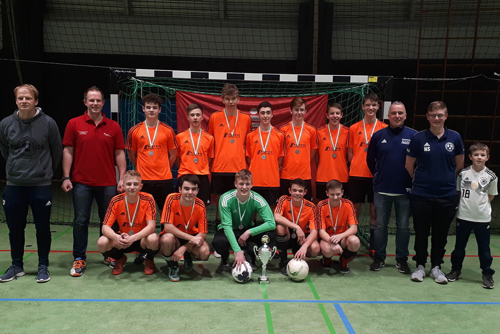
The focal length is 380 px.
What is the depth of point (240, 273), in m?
3.473
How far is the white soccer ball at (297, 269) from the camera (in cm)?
353.5
